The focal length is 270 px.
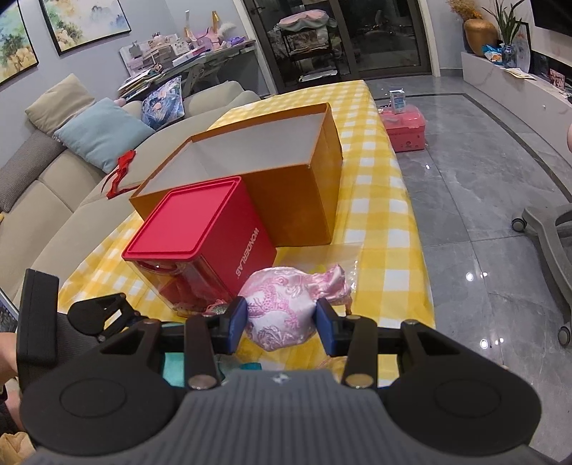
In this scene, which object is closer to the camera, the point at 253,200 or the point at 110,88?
the point at 253,200

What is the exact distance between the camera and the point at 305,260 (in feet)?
1.05

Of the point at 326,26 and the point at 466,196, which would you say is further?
the point at 326,26

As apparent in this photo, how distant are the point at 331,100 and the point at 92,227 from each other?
82.4 cm

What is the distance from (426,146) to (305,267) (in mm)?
1154

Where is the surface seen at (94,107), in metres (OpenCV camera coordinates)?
(-1.025, -0.731, 1.057)

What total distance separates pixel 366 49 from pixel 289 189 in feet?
8.81

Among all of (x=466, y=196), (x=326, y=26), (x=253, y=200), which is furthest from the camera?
(x=326, y=26)

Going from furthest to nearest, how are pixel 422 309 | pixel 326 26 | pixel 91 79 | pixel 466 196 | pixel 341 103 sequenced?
1. pixel 326 26
2. pixel 91 79
3. pixel 466 196
4. pixel 341 103
5. pixel 422 309

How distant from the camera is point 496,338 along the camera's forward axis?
0.47m

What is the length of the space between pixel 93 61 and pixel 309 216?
196.0cm

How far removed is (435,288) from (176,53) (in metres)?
2.30

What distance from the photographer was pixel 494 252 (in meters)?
0.62

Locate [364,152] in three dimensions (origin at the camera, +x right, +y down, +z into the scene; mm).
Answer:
(150, -161, 455)

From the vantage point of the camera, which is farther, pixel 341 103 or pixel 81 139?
pixel 81 139

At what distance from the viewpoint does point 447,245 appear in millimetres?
714

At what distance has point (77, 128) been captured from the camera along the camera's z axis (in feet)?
3.12

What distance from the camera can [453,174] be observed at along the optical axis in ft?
3.00

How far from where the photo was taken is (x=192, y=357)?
0.216ft

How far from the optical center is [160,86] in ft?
4.67

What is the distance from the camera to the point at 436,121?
4.133 ft

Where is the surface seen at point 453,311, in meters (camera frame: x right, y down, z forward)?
(0.446, 0.183, 0.576)

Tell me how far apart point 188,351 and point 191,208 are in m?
0.22
